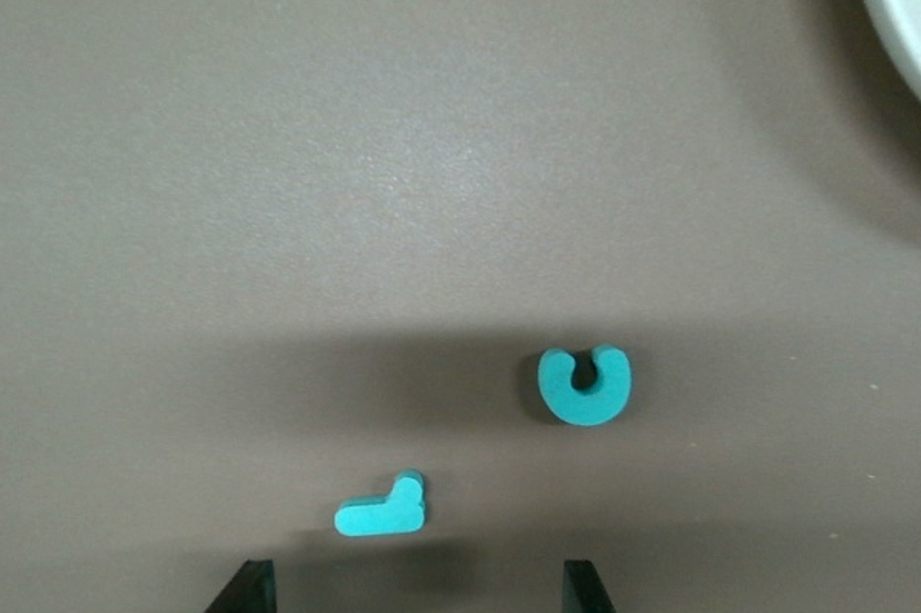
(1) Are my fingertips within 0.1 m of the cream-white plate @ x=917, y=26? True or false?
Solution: false
